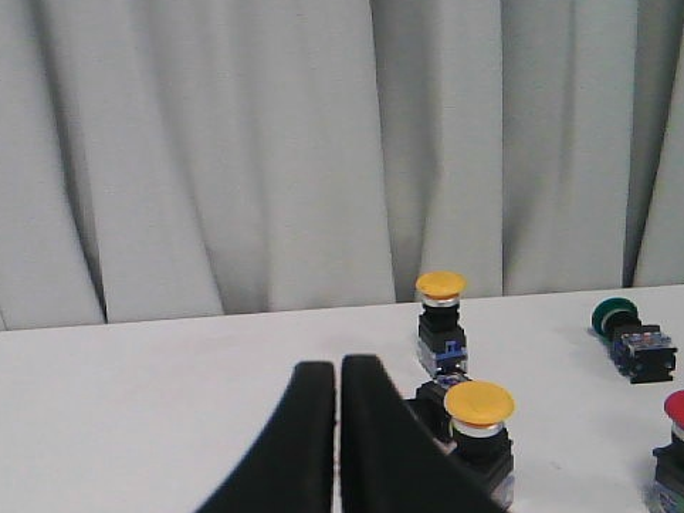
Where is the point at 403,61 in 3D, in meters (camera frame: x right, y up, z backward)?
(0.054, 0.170, -0.603)

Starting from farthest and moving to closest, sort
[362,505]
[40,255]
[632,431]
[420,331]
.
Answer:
[40,255] → [420,331] → [632,431] → [362,505]

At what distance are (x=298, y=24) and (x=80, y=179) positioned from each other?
24.7 centimetres

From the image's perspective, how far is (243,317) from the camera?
68.4 centimetres

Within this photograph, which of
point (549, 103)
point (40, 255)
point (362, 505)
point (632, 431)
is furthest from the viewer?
point (40, 255)

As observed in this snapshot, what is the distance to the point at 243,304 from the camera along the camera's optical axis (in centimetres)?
70.5

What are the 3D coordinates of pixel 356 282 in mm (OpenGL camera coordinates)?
(15, -25, -679)

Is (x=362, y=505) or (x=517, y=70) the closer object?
(x=362, y=505)

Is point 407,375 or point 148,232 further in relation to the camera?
point 148,232

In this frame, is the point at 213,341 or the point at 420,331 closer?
the point at 420,331

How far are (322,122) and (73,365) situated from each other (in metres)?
0.308

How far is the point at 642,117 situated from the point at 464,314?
23.9cm

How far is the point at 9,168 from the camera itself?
62.0cm

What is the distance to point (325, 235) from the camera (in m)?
0.656

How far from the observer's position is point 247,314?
69.4 centimetres

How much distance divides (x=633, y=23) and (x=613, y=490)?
0.373 m

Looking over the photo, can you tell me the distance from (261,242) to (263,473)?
0.595 m

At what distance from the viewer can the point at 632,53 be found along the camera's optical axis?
58.5cm

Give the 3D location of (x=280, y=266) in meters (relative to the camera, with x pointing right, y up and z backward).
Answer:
(-0.059, -0.009, -0.670)

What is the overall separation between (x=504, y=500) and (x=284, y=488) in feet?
1.216

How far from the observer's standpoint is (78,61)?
0.578 meters

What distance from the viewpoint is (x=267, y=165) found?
0.629 meters

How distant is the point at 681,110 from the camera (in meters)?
0.600
